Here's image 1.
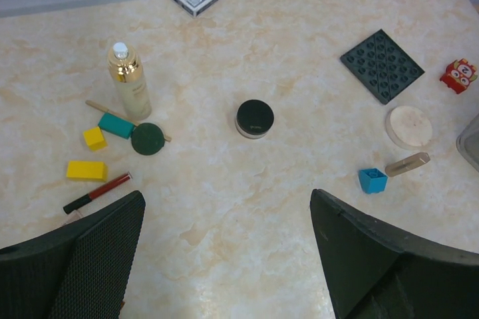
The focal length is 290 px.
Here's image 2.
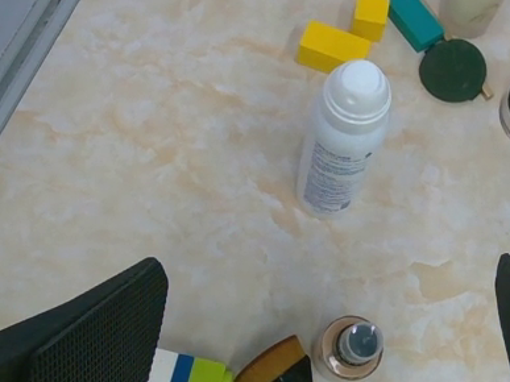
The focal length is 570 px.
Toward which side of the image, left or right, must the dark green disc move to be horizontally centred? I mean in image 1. right
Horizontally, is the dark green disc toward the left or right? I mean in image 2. right
